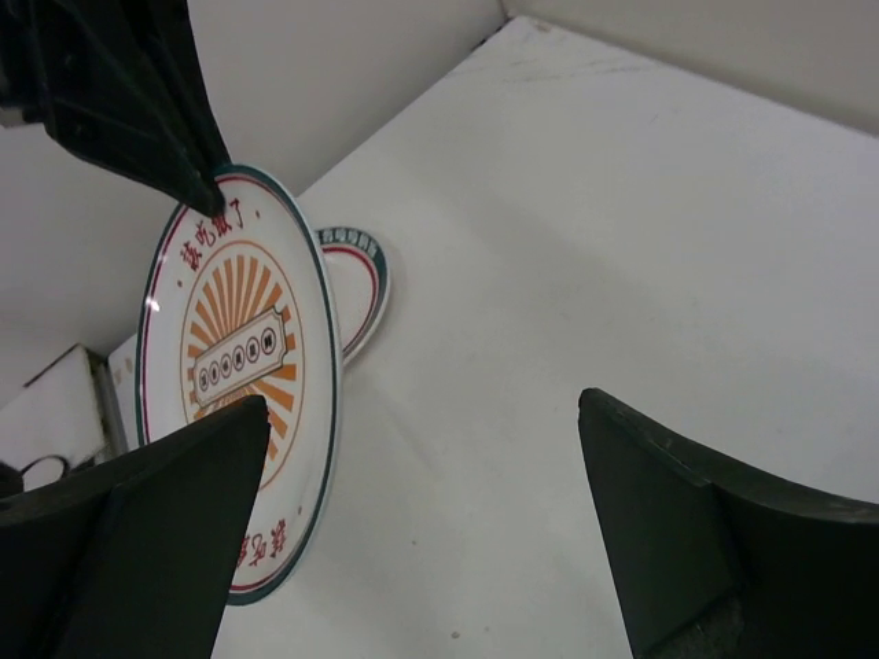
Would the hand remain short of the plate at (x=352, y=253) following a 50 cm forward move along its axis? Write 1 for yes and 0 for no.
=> 0
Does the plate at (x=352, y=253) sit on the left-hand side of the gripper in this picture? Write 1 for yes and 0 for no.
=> 1
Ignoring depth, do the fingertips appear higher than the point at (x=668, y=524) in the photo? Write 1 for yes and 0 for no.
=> 1
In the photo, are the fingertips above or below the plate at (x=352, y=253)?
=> below
